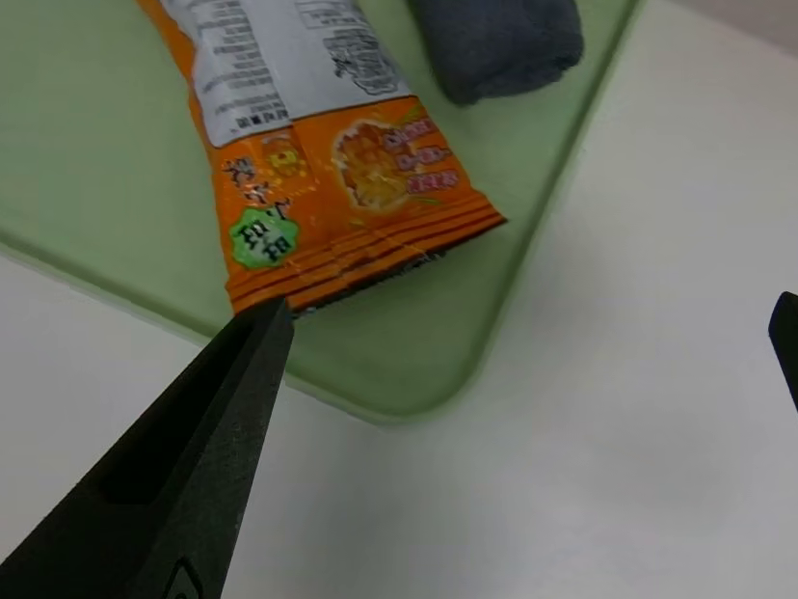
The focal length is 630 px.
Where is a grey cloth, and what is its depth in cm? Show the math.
Pixel: (502, 34)
Edges: (426, 46), (583, 46)
Size in the image = 583 - 426 = 157 px
Actual size ≈ 6.1 cm
Depth = focal length × actual size / size in the image = 630 × 6.1 / 157 = 24.5 cm
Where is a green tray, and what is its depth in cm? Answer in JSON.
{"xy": [27, 132], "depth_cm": 26.2}
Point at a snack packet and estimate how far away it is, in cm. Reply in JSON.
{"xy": [348, 200], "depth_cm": 22.6}
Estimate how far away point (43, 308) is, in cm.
25.7
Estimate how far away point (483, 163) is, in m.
0.268
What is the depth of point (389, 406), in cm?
25.6
